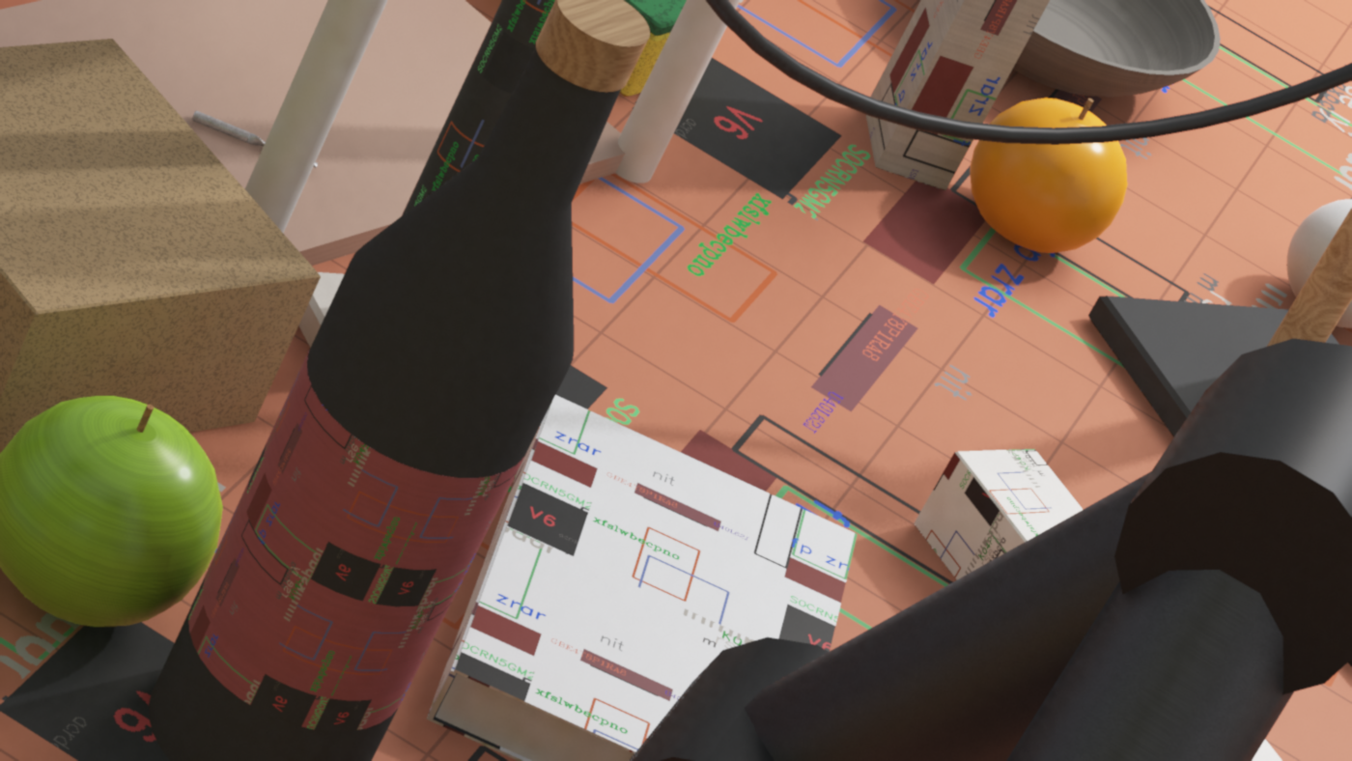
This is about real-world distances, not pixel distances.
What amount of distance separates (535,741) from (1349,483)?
37.7 centimetres

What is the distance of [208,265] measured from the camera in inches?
60.94

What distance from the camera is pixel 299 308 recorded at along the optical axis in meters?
1.58

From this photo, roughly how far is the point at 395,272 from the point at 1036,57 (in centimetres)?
74.9

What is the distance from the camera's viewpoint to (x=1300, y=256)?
6.523 ft

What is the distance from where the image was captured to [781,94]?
197.1cm

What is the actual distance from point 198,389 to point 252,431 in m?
0.04

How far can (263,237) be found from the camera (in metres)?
1.58

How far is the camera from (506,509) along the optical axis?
161.2cm

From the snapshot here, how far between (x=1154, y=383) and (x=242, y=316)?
48.4cm

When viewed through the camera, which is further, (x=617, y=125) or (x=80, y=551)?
(x=617, y=125)

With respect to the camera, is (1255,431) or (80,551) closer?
(1255,431)

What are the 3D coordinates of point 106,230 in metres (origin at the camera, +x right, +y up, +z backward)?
(-0.199, 0.053, -1.539)

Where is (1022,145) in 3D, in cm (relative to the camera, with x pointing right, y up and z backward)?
(15.1, 10.2, -191.4)

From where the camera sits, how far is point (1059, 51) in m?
2.03

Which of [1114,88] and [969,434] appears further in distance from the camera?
[1114,88]

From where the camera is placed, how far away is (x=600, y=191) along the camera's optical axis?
1.84 meters

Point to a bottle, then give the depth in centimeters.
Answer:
(400, 434), 135.4 centimeters
